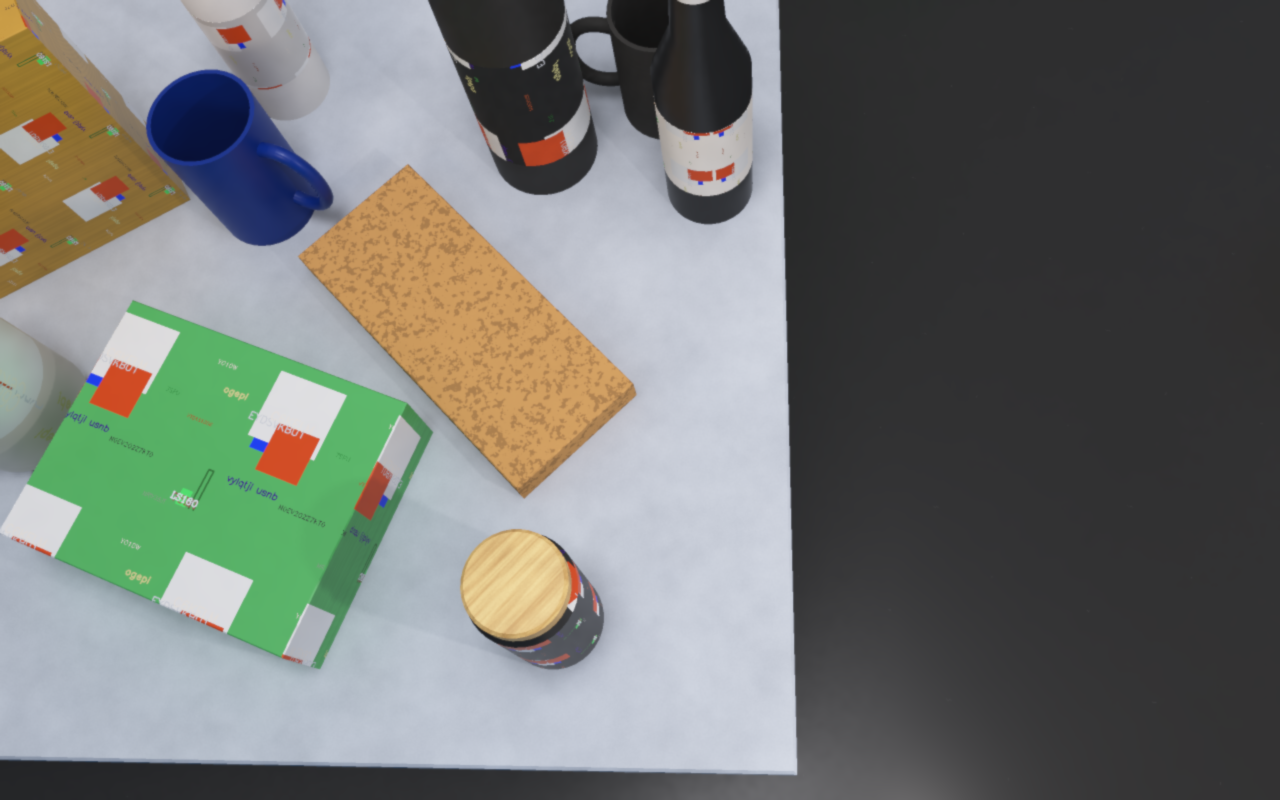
Is the box at (469, 329) nearer to the point the photo was taken from than the jar at (531, 599)?
A) Yes
B) No
B
Compute the depth of the mug at (243, 170) in camera coordinates.
A) 734 mm
B) 4409 mm
C) 2425 mm
D) 1334 mm
A
Need the camera-distance difference: the spot at (1169, 332) minus the spot at (293, 617).
A) 1121 mm
B) 1674 mm
C) 750 mm
D) 2501 mm
C
